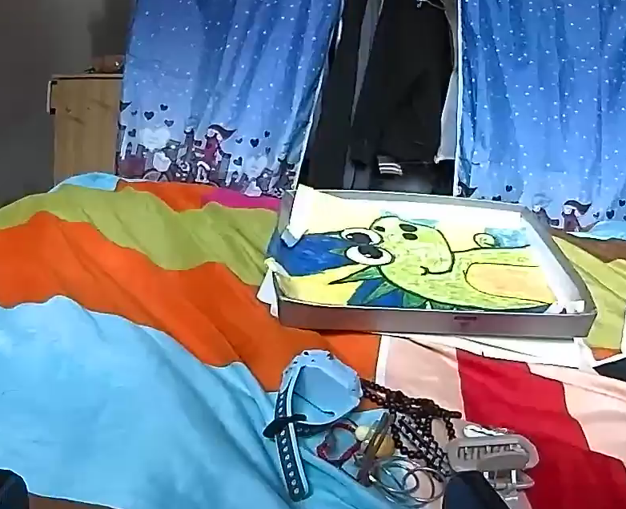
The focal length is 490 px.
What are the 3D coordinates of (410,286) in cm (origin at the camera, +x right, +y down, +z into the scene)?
(10.9, 3.4, 54.4)

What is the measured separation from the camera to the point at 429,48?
1.330 meters

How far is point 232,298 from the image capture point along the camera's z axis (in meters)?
0.488

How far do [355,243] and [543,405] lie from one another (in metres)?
0.299

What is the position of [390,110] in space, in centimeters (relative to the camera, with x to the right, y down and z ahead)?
(22.6, -41.0, 134.5)

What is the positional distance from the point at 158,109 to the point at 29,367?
125.3 centimetres

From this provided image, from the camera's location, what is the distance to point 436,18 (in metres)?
1.349

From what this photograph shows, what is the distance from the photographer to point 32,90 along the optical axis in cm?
223.7

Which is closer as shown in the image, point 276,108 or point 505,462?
point 505,462

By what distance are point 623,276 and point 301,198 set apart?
49.1cm

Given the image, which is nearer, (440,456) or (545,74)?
(440,456)

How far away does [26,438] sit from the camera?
23.7 centimetres

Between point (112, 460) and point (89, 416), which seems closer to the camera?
point (112, 460)

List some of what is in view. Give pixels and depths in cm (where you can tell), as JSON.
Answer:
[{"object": "light blue watch", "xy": [312, 405]}, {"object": "dark bead necklace", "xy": [403, 410]}, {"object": "colourful bedspread", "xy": [85, 353], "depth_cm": 32.2}, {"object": "shallow grey box", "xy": [435, 321], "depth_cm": 47.1}]

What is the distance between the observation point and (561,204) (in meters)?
1.281

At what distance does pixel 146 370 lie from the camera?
311 millimetres

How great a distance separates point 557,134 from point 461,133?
0.289m

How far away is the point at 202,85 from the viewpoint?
4.542ft
